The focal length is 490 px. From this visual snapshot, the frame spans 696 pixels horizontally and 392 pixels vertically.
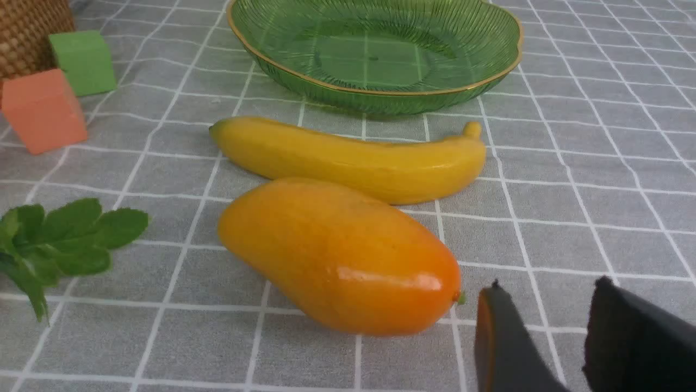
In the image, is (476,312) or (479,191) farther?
(479,191)

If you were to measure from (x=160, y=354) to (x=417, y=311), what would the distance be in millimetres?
118

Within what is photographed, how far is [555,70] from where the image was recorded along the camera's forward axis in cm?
44.7

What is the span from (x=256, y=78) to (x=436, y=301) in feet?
0.907

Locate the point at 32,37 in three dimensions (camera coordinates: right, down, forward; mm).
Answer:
(-231, -119, 350)

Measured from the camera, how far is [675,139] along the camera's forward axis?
37.8cm

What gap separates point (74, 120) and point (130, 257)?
11.5 centimetres

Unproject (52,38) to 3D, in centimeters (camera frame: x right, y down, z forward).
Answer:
(-21.9, -11.9, 35.4)

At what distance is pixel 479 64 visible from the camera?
42.3cm

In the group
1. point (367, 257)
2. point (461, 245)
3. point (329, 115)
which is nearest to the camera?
point (367, 257)

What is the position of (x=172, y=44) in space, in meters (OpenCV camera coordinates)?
(-0.164, -0.141, 0.438)

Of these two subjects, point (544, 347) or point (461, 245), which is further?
point (461, 245)

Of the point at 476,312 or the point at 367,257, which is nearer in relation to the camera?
the point at 367,257

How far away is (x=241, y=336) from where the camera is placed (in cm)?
23.3

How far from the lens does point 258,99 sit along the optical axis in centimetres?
38.5

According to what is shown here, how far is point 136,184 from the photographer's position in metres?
0.304

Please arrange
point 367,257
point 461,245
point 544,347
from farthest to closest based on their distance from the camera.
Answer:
point 461,245
point 544,347
point 367,257

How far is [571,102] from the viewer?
0.410 m

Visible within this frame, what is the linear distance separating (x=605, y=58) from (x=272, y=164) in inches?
13.96

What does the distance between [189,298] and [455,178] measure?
0.166 meters

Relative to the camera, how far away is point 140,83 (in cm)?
38.8

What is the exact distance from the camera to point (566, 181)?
33.4 centimetres

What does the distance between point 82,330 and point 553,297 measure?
234 millimetres
